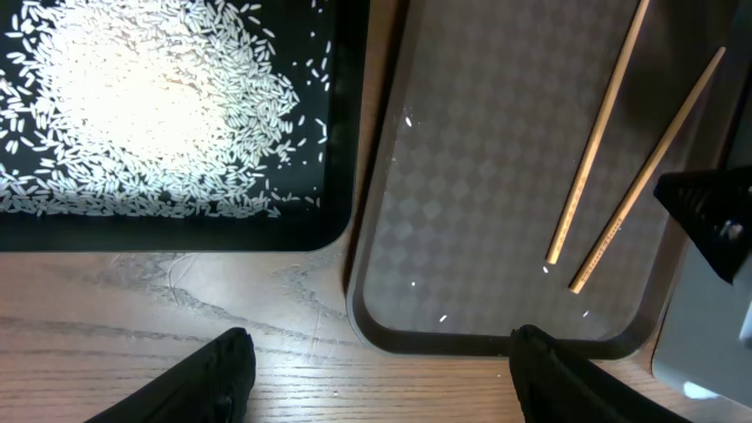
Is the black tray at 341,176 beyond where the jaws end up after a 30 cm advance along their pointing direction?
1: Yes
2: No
2
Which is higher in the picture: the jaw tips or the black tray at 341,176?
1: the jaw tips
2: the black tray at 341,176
2
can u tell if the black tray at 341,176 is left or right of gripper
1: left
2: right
1
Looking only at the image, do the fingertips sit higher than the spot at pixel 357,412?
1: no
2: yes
2
